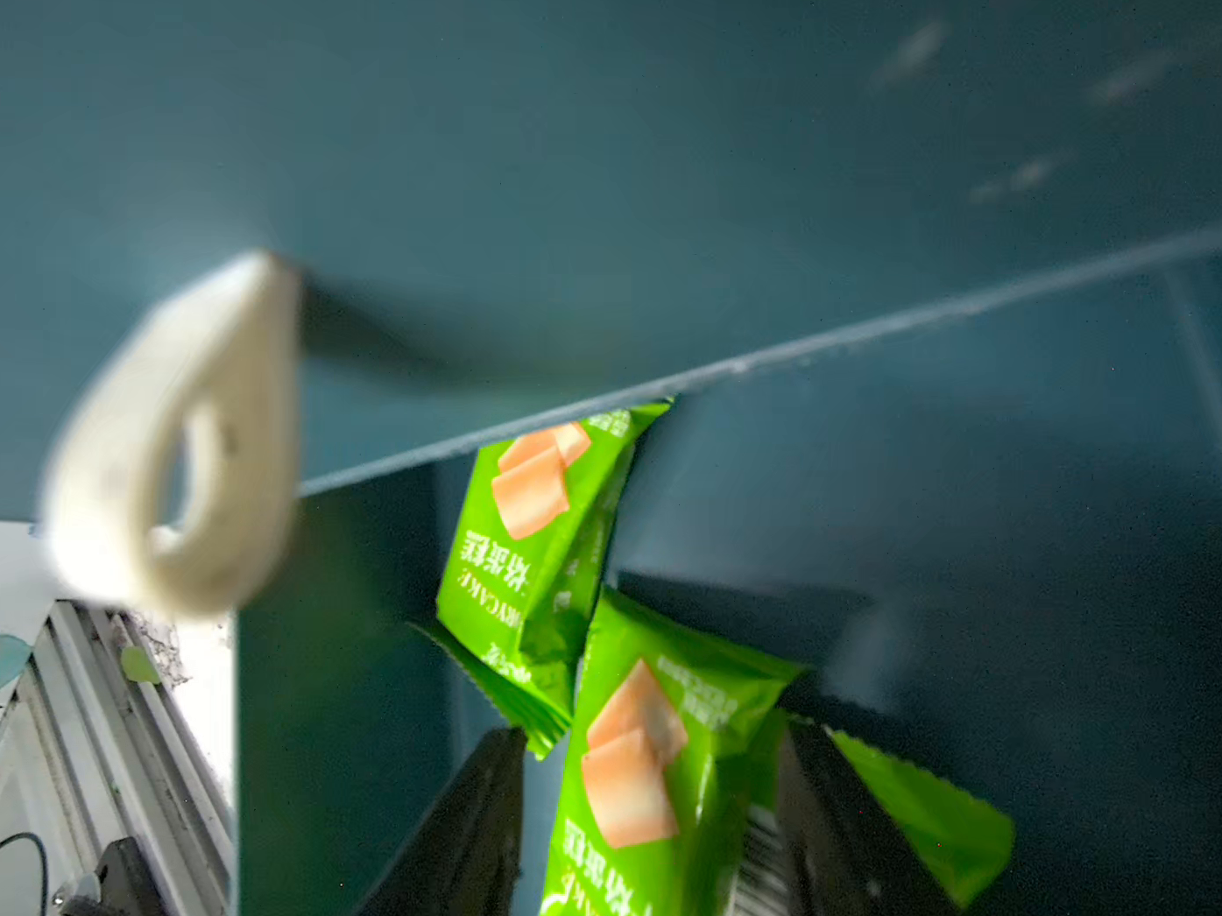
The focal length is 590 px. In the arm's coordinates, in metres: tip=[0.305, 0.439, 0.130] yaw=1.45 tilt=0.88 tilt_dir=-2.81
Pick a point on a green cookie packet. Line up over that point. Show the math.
Green cookie packet: at (633, 784)
Going straight down, the gripper lands at: (650, 763)
Gap right in the picture: about -0.003 m
Gap up in the picture: about -0.002 m
Picture right, in the arm's axes = (cos(yaw), sin(yaw)) = (cos(1.45), sin(1.45)) = (0.121, 0.993)
Picture up, in the arm's axes = (-sin(yaw), cos(yaw)) = (-0.993, 0.121)
Move = gap right * picture right + gap up * picture up = -0.003 * (0.121, 0.993) + (-0.002) * (-0.993, 0.121) = (0.002, -0.003) m
Target = tip + move = (0.305, 0.439) + (0.002, -0.003) = (0.307, 0.436) m
Distance to move = sqrt(0.002^2 + (-0.003)^2) = 0.004 m
Lined up already (within 0.02 m)? 0.004 < 0.02, so yes
